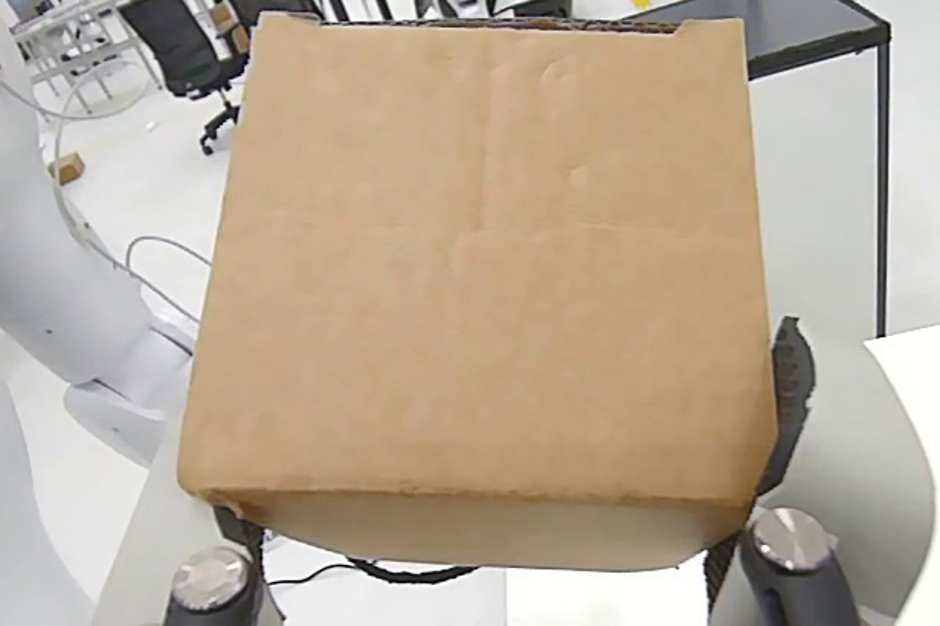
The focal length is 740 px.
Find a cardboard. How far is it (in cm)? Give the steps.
Position in the image: (486, 332)
Edge pixels: (209, 289), (766, 297)
Span in pixels = sqrt((766 - 209)^2 + (297 - 289)^2) = 557 px
True span: about 7.8 cm
Distance = focal length * true span / span in pixels = 740 * 7.8 / 557 = 10.4 cm
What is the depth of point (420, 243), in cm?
10.6
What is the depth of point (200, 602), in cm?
8.2
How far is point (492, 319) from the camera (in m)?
0.102
